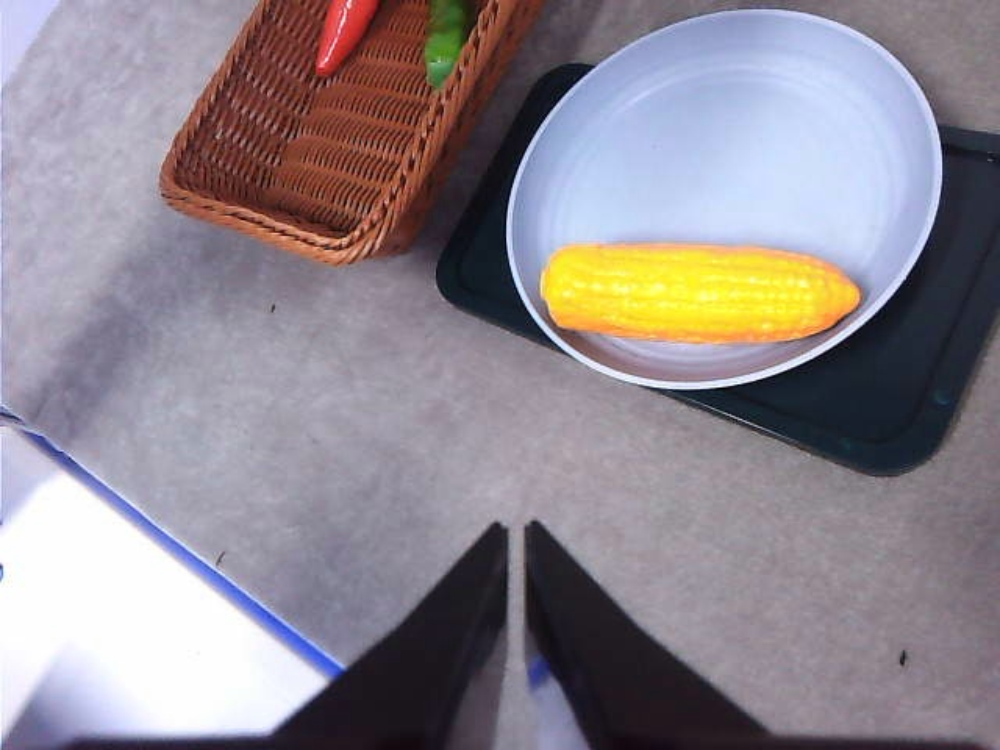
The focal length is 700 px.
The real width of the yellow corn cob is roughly 4.2 cm.
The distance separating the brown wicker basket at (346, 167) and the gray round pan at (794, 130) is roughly 27.2 cm.
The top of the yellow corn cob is 5.5 cm above the table.
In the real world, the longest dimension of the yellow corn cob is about 13.3 cm.
